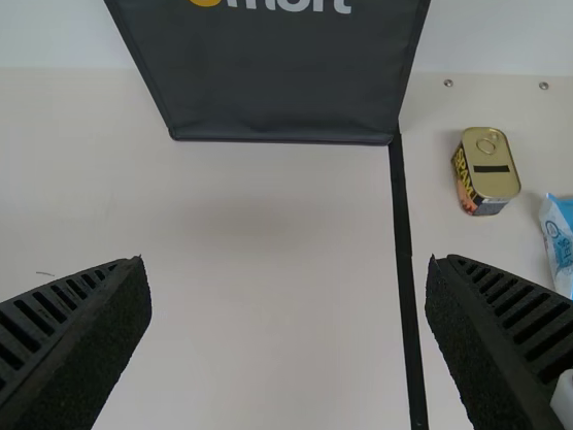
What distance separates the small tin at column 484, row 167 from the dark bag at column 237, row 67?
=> Straight line: 11.9 in.
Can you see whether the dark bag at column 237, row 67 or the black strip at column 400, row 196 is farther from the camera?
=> Farther: the black strip
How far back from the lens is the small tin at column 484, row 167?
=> About 18.5 in.
